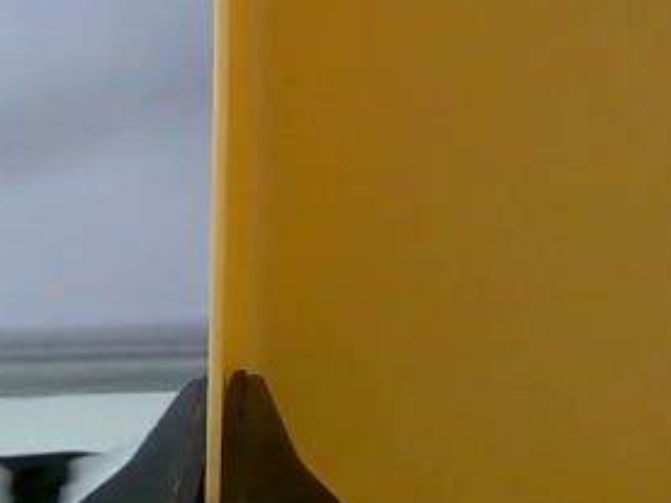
Question: Camera-to-spot at <560, 258> range in centimeters? Just the number.
Answer: 14.6

Question: The spot at <317, 232> is less than 11 centimetres from camera, true?
Answer: no

Question: Find the depth of the spot at <463, 256>. Report lengths in centimeters. Just the number.
Answer: 14.5

Question: Determine whether the spot at <436, 278> is located at a distance greater than 6 centimetres from the camera.
Answer: yes

